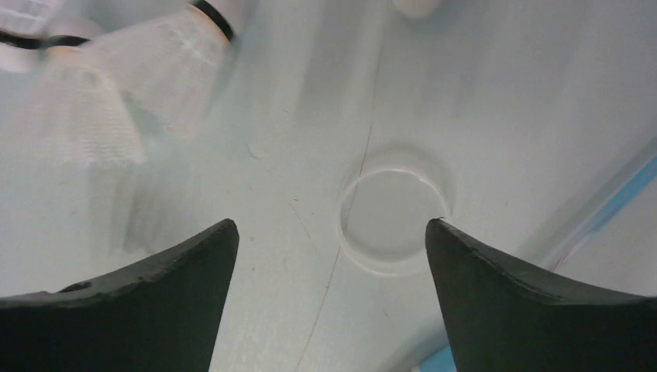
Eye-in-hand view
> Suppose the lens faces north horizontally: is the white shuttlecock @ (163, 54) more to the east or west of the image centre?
West.
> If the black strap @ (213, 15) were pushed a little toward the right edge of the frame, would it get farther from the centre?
No.
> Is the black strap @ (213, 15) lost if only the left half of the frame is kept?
No.
